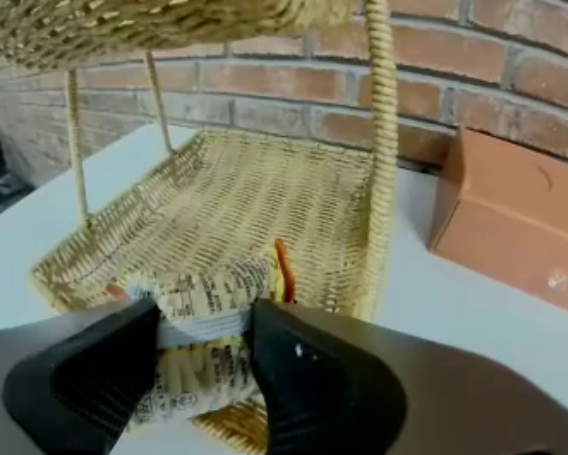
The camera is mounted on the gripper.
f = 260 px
**Question:** How far into the scene is the point at (318, 177), counting from the camera?
**Answer:** Its depth is about 10.8in.

**Question:** From the camera's point of view, is the small printed snack packet seen at (198, 323) more than 5in away?
**Answer:** no

**Question:** How far away from the viewer does the point at (79, 275) sit?
**Answer:** I'd estimate 6.6in.

**Question:** Check if the point at (381, 198) is closer to camera than the point at (313, 268).
**Answer:** yes

**Question:** What's the depth to the point at (261, 227)?
**Answer:** Roughly 9.4in from the viewpoint.

